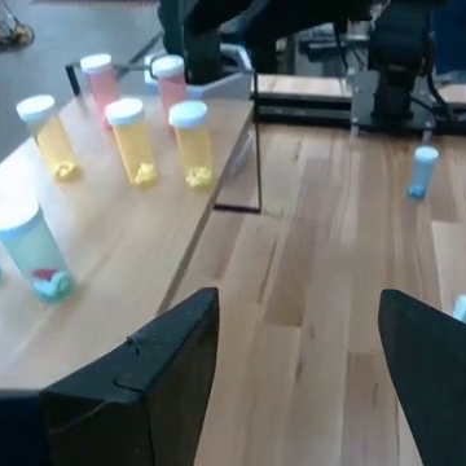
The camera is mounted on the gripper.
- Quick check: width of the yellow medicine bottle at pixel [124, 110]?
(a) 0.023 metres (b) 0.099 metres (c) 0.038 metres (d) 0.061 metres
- a
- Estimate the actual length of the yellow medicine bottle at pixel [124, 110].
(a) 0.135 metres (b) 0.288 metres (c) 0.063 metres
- c
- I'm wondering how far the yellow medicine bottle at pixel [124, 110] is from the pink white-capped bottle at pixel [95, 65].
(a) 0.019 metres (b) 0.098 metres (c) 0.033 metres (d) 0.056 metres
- b
